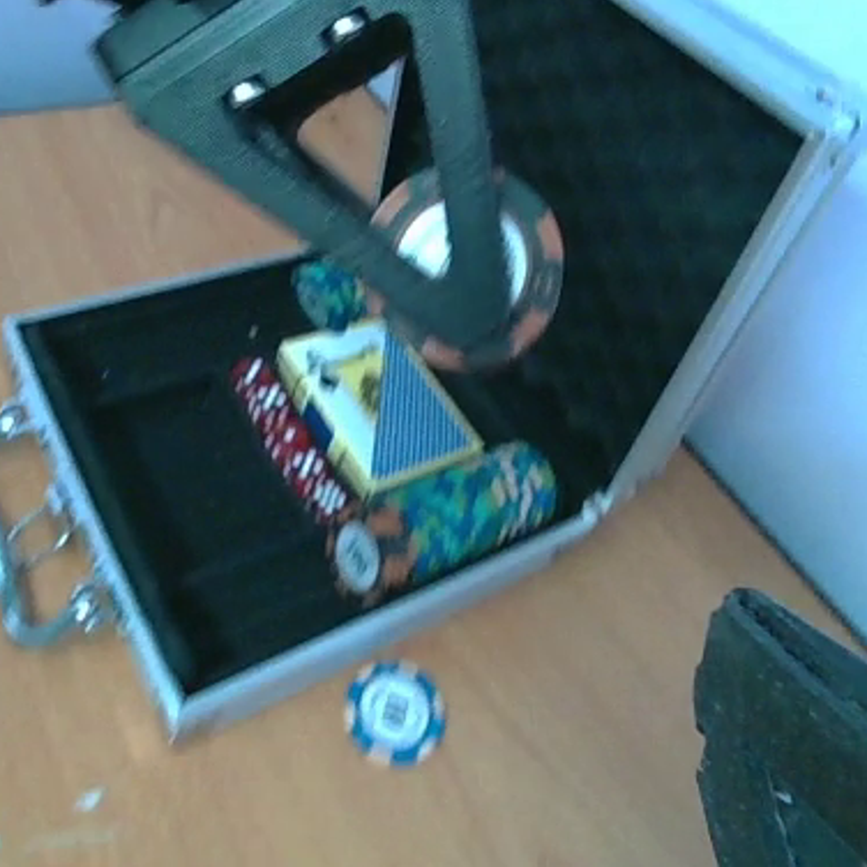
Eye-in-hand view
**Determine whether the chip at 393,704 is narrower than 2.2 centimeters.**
No.

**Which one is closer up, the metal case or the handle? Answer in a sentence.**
Comparing how far the metal case and the handle are from the camera, the nearer is the metal case.

